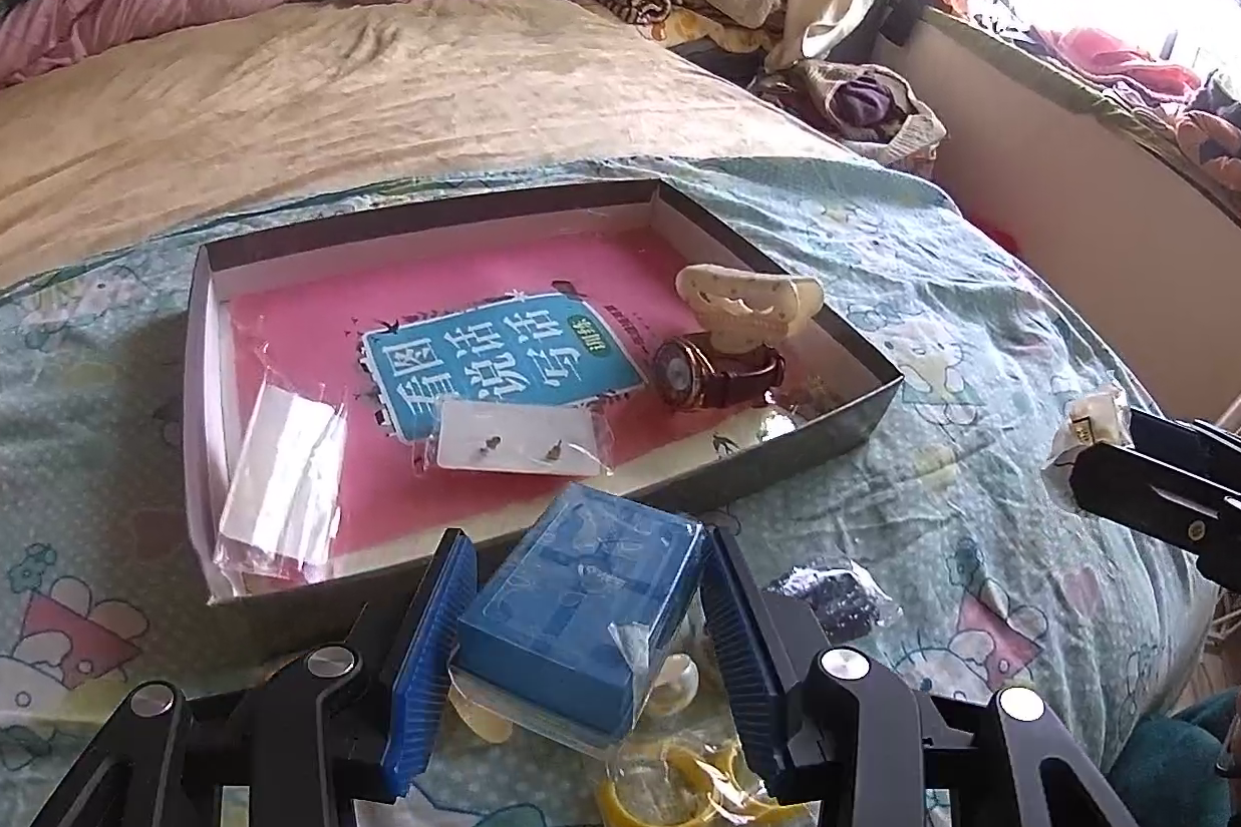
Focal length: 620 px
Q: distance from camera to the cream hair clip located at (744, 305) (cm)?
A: 29.2 cm.
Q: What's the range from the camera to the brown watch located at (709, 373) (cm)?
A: 26.2 cm.
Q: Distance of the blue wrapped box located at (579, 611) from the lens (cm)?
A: 9.2 cm.
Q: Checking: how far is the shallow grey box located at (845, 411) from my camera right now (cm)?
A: 24.9 cm.
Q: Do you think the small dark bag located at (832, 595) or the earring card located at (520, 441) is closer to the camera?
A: The small dark bag.
